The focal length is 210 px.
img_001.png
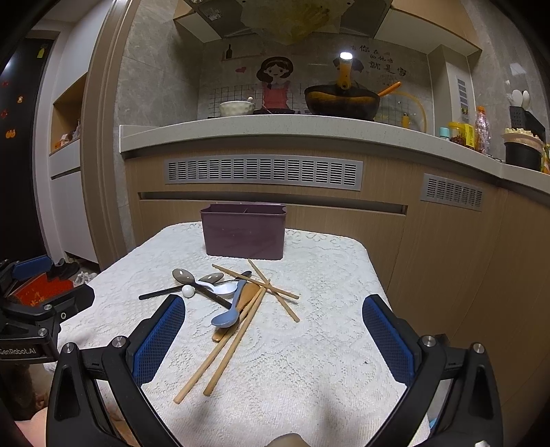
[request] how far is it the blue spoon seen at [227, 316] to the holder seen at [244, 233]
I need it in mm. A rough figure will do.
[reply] 212
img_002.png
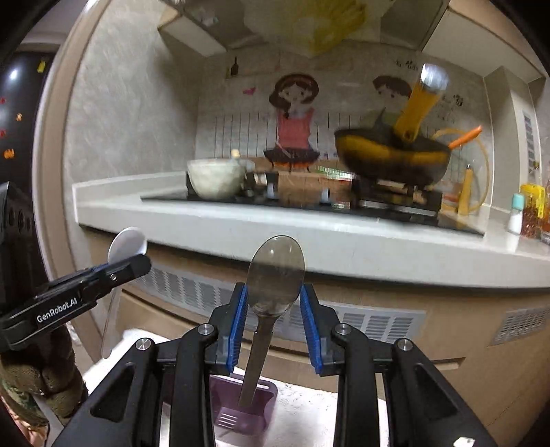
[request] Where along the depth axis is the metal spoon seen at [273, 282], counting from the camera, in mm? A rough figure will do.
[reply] 131
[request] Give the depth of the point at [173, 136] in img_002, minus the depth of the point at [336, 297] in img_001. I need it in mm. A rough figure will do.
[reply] 398
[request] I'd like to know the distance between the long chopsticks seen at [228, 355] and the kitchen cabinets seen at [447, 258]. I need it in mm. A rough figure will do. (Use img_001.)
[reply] 715
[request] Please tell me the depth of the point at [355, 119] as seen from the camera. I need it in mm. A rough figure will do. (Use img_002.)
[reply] 673
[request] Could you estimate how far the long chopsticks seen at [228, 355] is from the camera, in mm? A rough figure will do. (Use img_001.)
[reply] 225
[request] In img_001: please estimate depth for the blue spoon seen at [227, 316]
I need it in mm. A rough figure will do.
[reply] 268
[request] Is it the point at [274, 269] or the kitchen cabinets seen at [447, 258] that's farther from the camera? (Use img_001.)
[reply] kitchen cabinets seen at [447, 258]
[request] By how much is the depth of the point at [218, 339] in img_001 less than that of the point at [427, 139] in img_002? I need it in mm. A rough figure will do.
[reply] 46
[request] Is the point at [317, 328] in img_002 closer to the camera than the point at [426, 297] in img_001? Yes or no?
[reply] yes
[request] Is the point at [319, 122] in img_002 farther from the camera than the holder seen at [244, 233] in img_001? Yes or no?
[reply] yes
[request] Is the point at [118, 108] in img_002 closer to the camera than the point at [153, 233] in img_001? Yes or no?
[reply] yes
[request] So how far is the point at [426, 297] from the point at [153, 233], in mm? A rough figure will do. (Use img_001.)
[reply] 1036
